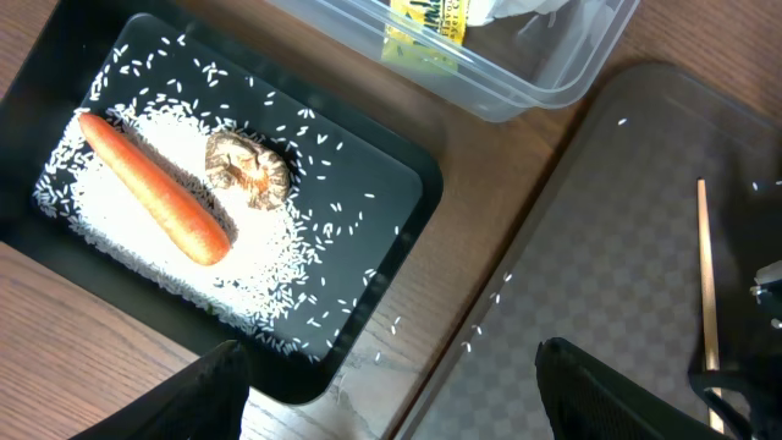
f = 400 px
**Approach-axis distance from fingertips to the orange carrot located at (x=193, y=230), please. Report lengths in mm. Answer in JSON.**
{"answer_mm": 161}

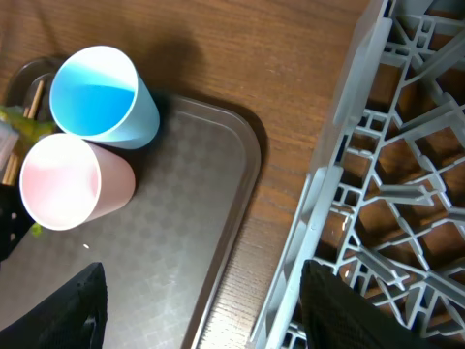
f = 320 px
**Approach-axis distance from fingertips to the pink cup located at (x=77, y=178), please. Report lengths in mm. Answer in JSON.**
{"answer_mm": 187}

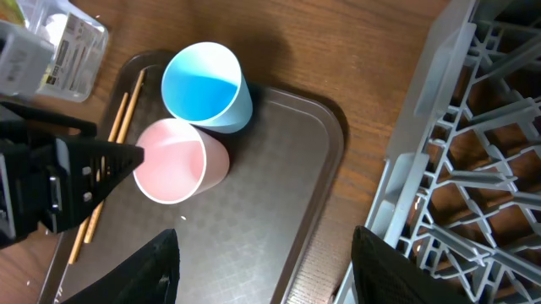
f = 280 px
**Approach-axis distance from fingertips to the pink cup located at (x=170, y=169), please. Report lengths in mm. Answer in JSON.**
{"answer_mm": 170}

